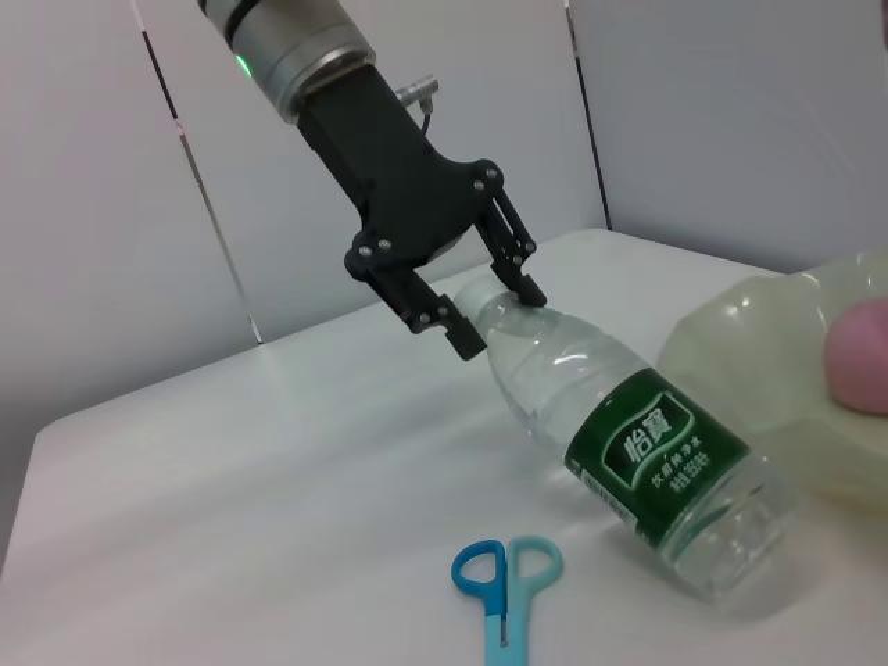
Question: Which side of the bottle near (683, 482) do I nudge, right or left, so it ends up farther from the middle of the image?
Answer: left

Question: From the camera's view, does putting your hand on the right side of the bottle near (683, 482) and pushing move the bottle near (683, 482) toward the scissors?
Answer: yes

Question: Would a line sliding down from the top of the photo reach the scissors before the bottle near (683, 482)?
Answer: no

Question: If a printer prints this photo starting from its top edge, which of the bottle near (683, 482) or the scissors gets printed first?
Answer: the bottle

